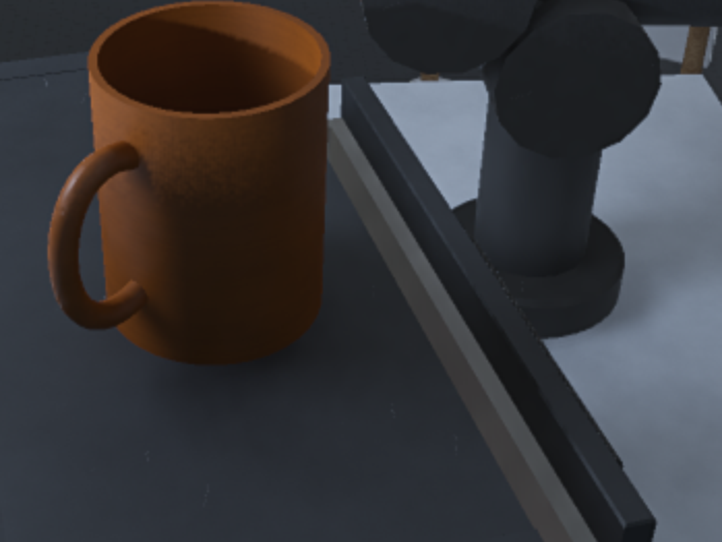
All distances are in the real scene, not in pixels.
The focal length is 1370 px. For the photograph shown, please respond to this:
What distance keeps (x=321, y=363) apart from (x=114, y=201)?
95 mm

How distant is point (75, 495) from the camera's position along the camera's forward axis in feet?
1.435

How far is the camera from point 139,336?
49.1cm

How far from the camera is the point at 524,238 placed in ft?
3.096

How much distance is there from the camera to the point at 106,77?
471mm

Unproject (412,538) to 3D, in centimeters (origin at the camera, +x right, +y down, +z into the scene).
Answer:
(1.6, 8.3, 43.1)

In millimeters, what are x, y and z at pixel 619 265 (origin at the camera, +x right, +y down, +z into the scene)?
(181, -4, 978)

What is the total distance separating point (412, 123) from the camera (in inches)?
46.58

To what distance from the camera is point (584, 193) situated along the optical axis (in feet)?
3.056

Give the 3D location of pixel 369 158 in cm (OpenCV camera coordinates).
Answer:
(0.4, -5.5, 67.0)

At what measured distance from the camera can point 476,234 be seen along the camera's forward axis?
0.978 metres

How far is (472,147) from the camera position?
1.156 meters

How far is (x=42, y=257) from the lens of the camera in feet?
1.750
